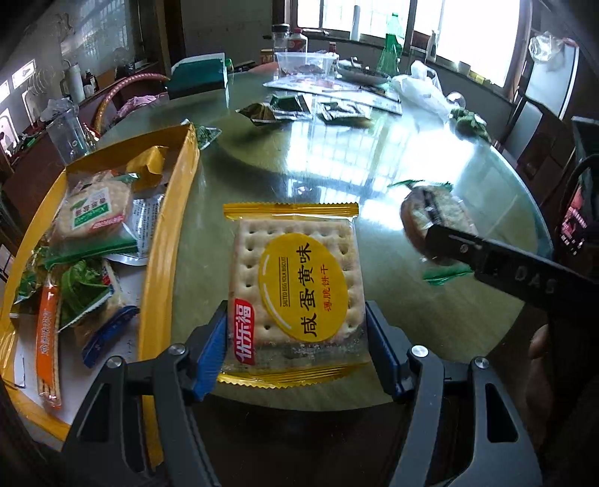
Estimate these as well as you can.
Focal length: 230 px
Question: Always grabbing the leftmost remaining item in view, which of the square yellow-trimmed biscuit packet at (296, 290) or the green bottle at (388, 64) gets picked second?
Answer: the green bottle

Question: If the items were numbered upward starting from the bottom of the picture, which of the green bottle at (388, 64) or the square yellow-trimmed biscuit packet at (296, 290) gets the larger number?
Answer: the green bottle

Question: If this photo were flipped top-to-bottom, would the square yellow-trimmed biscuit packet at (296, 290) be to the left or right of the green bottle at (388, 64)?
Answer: left

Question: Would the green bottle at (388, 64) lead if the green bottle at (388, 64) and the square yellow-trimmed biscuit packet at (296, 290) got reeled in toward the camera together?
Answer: no

